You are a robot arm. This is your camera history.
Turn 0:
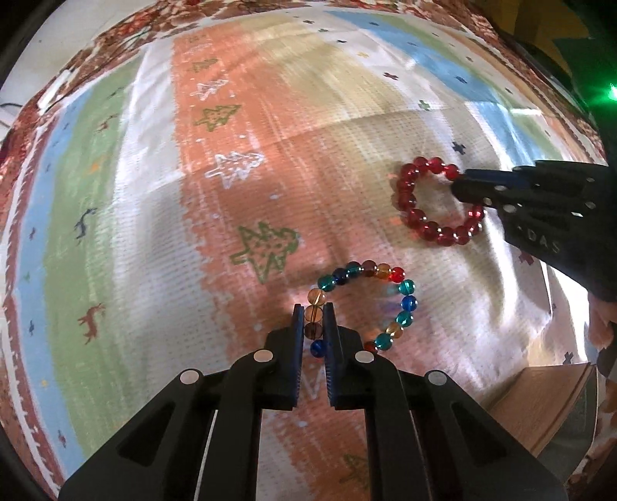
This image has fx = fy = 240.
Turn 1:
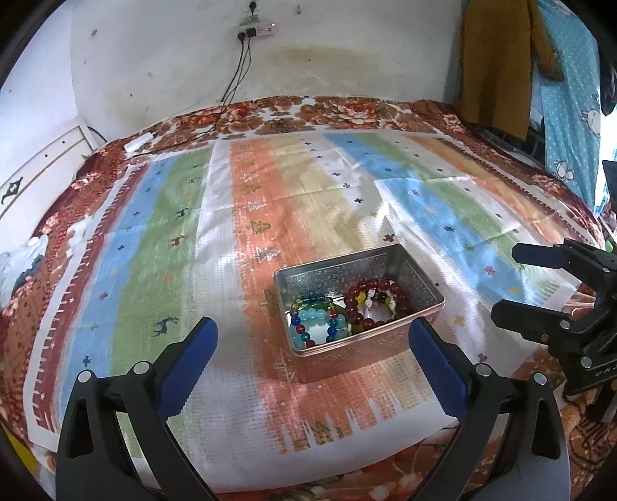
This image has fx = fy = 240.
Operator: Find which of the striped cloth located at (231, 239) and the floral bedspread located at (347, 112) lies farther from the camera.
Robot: The floral bedspread, I'd say.
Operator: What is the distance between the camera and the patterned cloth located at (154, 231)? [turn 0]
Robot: Roughly 133mm.
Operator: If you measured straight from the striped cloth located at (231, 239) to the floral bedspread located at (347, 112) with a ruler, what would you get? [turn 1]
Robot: I'd say 866mm.
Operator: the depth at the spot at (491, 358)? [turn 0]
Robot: Around 117mm.
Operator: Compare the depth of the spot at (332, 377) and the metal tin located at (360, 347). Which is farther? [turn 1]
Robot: The spot at (332, 377) is the farther one.
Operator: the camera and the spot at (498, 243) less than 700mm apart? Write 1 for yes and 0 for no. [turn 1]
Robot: 1
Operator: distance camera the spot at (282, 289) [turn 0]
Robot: Around 129mm.
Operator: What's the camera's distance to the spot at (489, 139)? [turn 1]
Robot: Somewhere near 848mm.
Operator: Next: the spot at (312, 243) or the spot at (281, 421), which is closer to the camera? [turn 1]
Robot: The spot at (281, 421), it seems.
